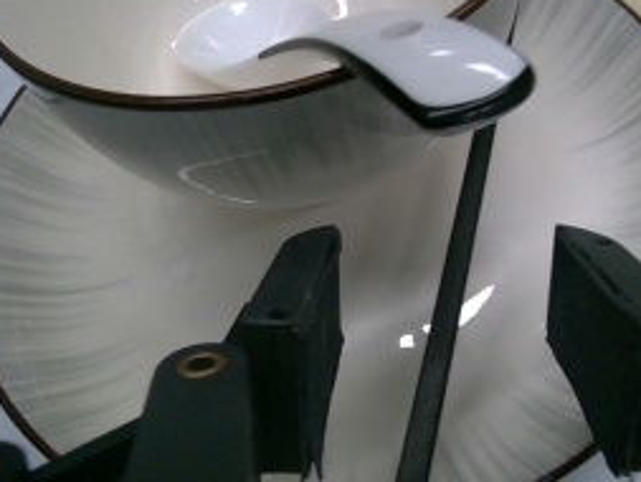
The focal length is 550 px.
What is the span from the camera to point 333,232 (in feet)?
0.348

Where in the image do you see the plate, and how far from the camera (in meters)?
(107,287), 0.152 meters

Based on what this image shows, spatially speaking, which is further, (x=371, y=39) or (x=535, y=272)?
(x=535, y=272)

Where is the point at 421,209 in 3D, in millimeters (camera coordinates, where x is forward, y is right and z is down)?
(150, 28, -9)

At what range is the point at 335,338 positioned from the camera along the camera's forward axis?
0.302 ft

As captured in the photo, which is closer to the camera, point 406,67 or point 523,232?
point 406,67

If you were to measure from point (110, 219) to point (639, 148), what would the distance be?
5.81 inches

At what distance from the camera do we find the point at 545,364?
120 mm

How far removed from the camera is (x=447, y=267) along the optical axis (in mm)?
137

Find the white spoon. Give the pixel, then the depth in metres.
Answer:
(361, 49), 0.076 metres

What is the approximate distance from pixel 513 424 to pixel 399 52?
0.258 feet

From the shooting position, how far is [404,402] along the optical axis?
12.2 centimetres

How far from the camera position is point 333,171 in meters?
0.109

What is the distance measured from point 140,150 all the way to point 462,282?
79 mm

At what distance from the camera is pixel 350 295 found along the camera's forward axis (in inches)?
5.59

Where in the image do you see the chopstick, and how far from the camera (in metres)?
(449,315), 0.130 metres

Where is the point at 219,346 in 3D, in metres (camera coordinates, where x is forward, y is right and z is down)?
(0.072, -0.013, 0.013)

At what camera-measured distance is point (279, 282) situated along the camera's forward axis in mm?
81

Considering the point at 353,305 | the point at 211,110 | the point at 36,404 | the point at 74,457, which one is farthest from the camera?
the point at 353,305

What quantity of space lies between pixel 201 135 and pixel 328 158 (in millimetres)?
23
